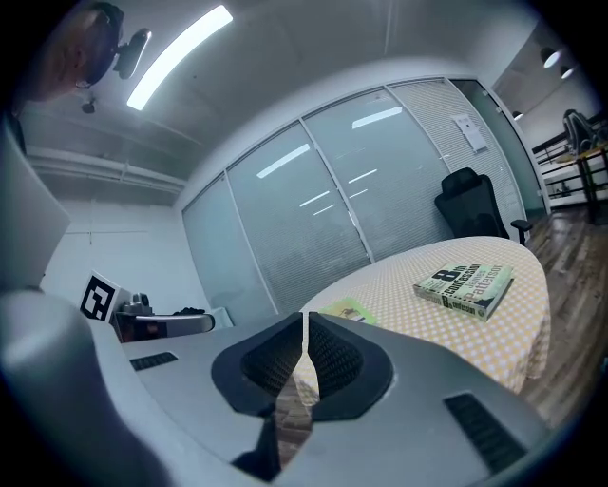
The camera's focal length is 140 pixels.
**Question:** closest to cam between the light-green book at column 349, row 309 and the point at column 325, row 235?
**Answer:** the light-green book at column 349, row 309

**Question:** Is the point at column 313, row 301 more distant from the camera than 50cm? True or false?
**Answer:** true

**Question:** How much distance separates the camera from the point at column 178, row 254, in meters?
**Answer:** 1.711m

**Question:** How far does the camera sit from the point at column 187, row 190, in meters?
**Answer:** 1.826m

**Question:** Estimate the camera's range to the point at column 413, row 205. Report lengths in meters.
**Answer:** 1.073m

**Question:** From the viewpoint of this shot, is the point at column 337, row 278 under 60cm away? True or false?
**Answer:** false

